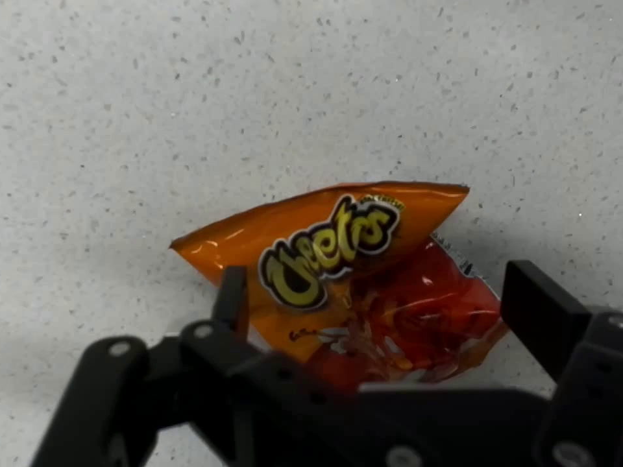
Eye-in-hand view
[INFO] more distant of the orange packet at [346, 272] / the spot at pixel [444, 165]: spot at pixel [444, 165]
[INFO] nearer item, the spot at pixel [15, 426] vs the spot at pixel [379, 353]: spot at pixel [379, 353]
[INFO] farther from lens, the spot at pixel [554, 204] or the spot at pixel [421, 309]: spot at pixel [554, 204]
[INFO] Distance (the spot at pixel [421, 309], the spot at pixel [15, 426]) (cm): 21.1
